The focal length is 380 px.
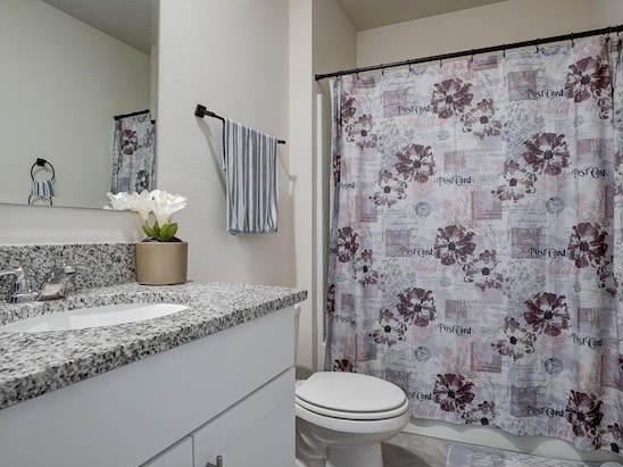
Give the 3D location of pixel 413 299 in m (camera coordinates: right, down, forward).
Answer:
(0.54, 0.35, 2.02)

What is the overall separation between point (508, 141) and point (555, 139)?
196 millimetres

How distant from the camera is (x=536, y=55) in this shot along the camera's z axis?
1.83 metres

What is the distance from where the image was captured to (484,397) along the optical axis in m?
1.87

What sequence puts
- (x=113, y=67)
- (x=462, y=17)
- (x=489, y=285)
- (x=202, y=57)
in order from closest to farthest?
(x=113, y=67), (x=202, y=57), (x=489, y=285), (x=462, y=17)

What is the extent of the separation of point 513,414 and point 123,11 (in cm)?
230

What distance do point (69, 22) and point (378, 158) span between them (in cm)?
146

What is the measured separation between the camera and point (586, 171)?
1.73 m

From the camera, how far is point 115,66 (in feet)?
4.06

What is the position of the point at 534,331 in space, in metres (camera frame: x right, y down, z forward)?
(1.07, 0.47, 1.81)

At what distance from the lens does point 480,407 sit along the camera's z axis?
6.16 feet

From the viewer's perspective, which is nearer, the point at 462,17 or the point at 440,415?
the point at 440,415

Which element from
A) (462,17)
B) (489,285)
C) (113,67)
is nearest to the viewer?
(113,67)

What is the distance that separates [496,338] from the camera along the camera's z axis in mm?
1864

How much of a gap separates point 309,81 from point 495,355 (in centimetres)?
176

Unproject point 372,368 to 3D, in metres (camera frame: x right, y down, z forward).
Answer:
(0.34, 0.75, 2.09)

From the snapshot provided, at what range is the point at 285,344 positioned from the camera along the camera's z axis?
1050 millimetres

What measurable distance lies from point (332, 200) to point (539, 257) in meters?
1.09

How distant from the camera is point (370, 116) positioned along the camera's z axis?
2.14m

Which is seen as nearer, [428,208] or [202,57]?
[202,57]

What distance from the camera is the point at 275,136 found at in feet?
6.83

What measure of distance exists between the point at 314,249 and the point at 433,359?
87 cm

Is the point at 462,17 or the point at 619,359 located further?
the point at 462,17
